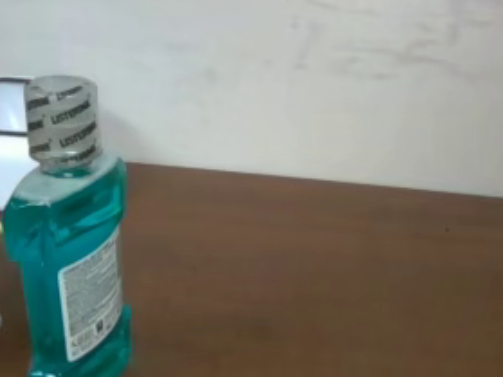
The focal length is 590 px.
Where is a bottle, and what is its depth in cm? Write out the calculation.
Position in the image: (67, 201)
Edges: (6, 248), (118, 245)
Span in pixels = √((118 − 6)² + (248 − 245)²) = 112 px
Real span ≈ 5.4 cm
Depth = focal length × real span / span in pixels = 590 × 5.4 / 112 = 28.4 cm
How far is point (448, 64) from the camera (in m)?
0.560
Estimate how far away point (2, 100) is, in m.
0.538
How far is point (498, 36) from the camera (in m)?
0.544
